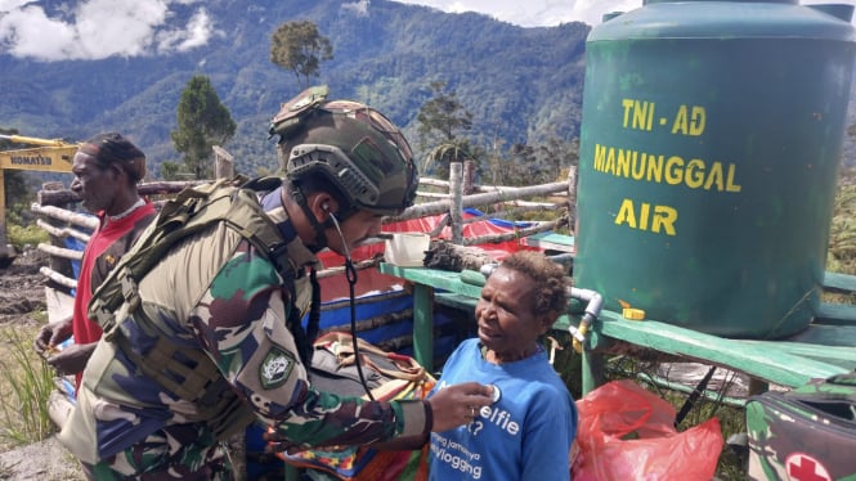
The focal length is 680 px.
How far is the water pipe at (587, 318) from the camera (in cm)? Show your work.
Opposite edges: (578, 287), (579, 352)
Physical size ≈ 25.2 cm
Apparent size = √((579 - 578)² + (352 - 287)²) = 65 px
Depth = focal length × physical size / apparent size = 680 × 25.2 / 65 = 263.6 cm
